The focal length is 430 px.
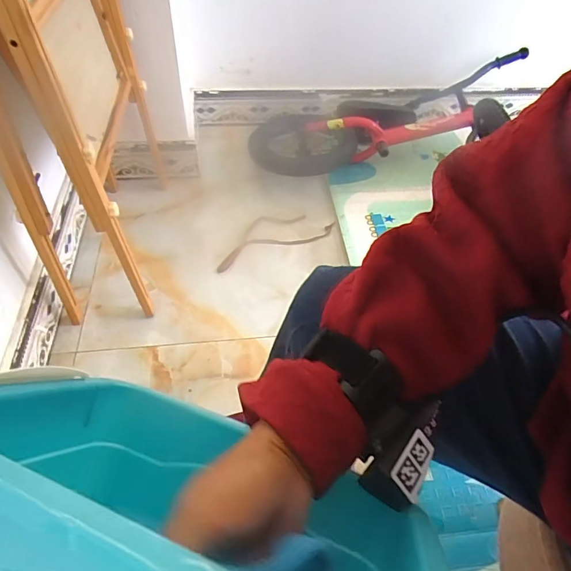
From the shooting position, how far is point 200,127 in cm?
133.1

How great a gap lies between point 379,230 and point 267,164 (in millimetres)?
405

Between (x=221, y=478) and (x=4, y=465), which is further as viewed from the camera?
(x=221, y=478)

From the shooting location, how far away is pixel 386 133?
1.17 metres

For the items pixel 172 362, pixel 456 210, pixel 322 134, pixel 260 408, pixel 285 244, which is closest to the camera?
pixel 260 408

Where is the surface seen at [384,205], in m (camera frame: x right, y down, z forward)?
(0.249, -0.203, 1.084)

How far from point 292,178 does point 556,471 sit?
3.131 ft

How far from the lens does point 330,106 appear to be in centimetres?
137.3

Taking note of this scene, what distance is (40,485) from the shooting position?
14.9 cm

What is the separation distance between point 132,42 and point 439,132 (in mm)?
844

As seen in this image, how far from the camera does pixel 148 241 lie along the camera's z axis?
3.225 feet

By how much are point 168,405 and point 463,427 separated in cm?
22.8

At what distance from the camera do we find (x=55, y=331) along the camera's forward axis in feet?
2.66

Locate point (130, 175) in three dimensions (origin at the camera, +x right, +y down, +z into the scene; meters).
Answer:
(-0.407, -0.289, 1.130)

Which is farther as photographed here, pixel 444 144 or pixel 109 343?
pixel 444 144

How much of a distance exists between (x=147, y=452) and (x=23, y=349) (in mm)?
510

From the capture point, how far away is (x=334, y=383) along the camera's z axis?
0.24 metres

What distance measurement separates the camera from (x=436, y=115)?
4.841 ft

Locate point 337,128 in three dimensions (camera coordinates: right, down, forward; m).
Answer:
(0.140, -0.427, 1.164)

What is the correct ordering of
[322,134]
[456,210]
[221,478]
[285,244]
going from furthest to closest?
[322,134] → [285,244] → [456,210] → [221,478]

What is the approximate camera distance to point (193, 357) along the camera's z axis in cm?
80.9

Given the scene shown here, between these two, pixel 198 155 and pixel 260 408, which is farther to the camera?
pixel 198 155

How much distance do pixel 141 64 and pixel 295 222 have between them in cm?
48.2
